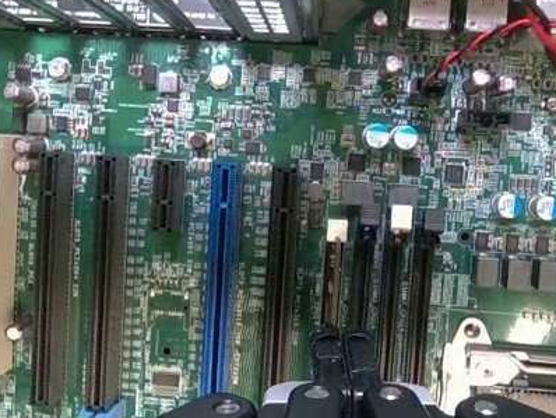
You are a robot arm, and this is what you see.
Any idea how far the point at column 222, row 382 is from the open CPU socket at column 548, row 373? Around 11.3 cm.
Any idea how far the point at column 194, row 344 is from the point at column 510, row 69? Around 14.7 cm.
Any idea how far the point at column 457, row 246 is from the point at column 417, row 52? Around 6.8 cm.
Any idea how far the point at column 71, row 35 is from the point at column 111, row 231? Around 7.1 cm.
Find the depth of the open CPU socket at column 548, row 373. It's about 18.8 cm away.
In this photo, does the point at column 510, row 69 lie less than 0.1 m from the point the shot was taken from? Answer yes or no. No
